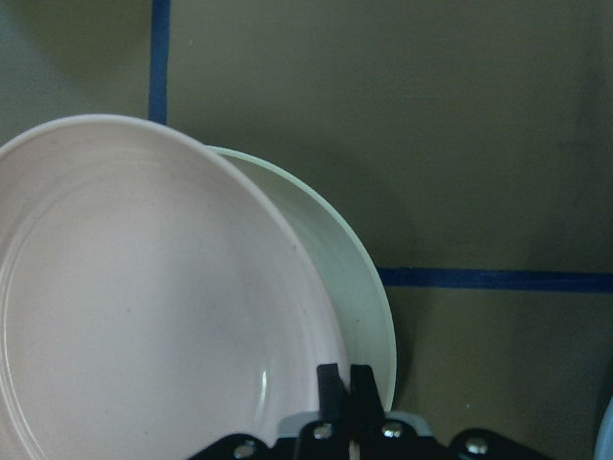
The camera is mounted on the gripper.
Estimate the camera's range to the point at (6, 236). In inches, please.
approx. 7.9 inches

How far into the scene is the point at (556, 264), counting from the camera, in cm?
approx. 21.7 centimetres

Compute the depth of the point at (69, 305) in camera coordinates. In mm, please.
approx. 206 millimetres

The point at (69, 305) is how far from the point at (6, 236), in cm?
approx. 4.1 centimetres

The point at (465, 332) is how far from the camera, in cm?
approx. 22.1 centimetres

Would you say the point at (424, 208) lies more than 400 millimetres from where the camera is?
nope

